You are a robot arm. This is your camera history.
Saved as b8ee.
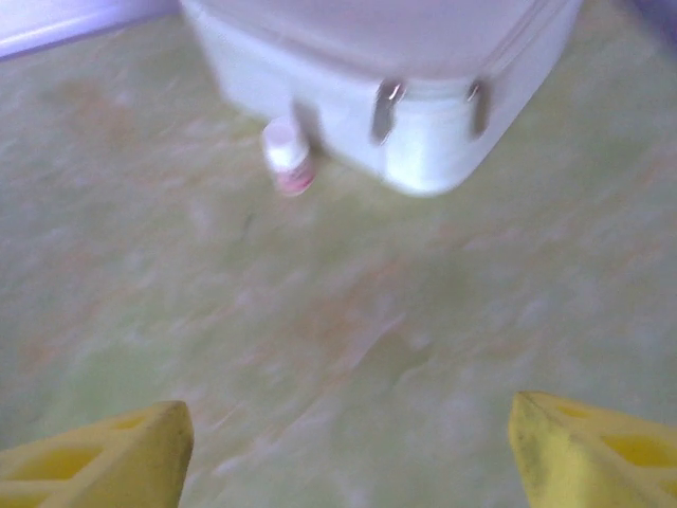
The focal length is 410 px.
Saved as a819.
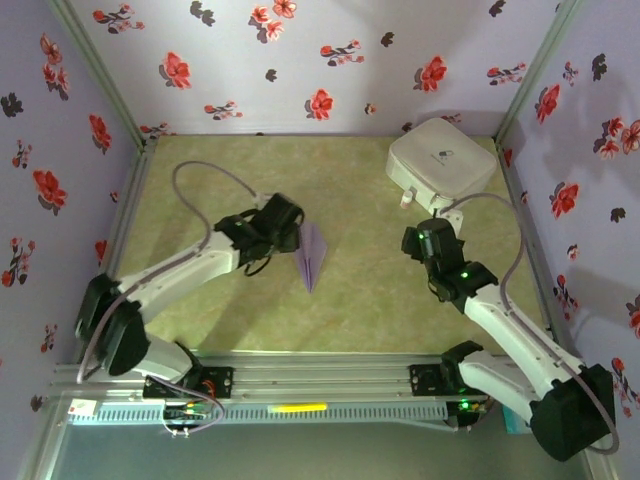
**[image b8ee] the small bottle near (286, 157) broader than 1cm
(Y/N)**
Y

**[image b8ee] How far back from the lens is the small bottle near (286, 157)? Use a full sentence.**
The distance from the camera to the small bottle near (286, 157) is 28.2cm.

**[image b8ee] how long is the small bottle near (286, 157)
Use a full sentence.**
Measured end to end, the small bottle near (286, 157) is approximately 5.7cm.

